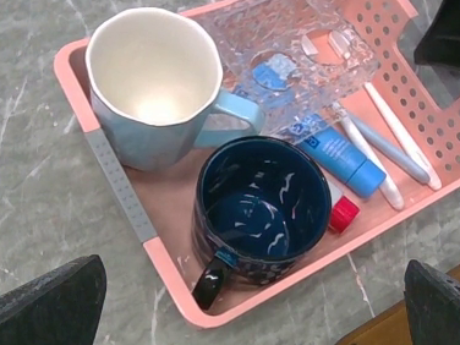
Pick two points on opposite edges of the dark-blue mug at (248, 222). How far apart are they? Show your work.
True span ~ 8.7 cm
Endpoints: (193, 222), (328, 222)
Apparent span = 328 - 193 = 135 px
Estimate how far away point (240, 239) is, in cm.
39.6
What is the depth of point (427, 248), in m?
0.470
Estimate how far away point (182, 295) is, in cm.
31.0
